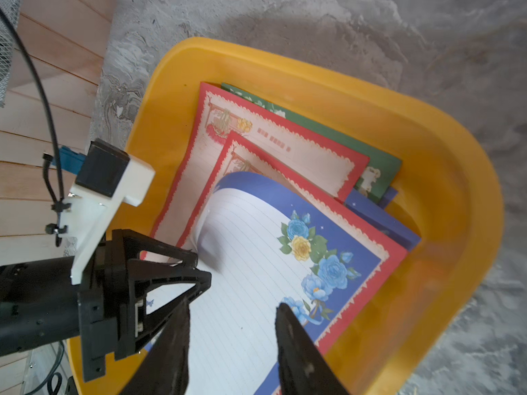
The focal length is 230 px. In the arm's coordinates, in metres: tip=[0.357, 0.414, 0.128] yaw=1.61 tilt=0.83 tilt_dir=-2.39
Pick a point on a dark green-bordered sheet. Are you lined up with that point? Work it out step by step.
Dark green-bordered sheet: at (380, 162)
Going straight down, the gripper lands at: (312, 273)
Gap right in the image ≈ 0.050 m
Gap up in the image ≈ 0.075 m
Image right, in the arm's axes = (cos(yaw), sin(yaw)) = (cos(1.61), sin(1.61)) = (-0.039, 0.999)
Image up, in the arm's axes = (-sin(yaw), cos(yaw)) = (-0.999, -0.039)
Move = gap right * image right + gap up * image up = 0.050 * (-0.039, 0.999) + 0.075 * (-0.999, -0.039) = (-0.077, 0.047) m
Target = tip + move = (0.357, 0.414) + (-0.077, 0.047) = (0.280, 0.461) m
Distance to move = sqrt((-0.077)^2 + 0.047^2) = 0.090 m
Lined up (within 0.02 m)? 0.090 >= 0.02, so no
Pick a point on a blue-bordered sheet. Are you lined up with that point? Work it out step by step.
Blue-bordered sheet: at (256, 255)
Going straight down, the gripper lands at: (312, 273)
Gap right in the image ≈ -0.051 m
Gap up in the image ≈ 0.008 m
Image right, in the arm's axes = (cos(yaw), sin(yaw)) = (cos(1.61), sin(1.61)) = (-0.039, 0.999)
Image up, in the arm's axes = (-sin(yaw), cos(yaw)) = (-0.999, -0.039)
Move = gap right * image right + gap up * image up = -0.051 * (-0.039, 0.999) + 0.008 * (-0.999, -0.039) = (-0.006, -0.051) m
Target = tip + move = (0.357, 0.414) + (-0.006, -0.051) = (0.351, 0.363) m
Distance to move = sqrt((-0.006)^2 + (-0.051)^2) = 0.051 m
Lined up (within 0.02 m)? 0.051 >= 0.02, so no
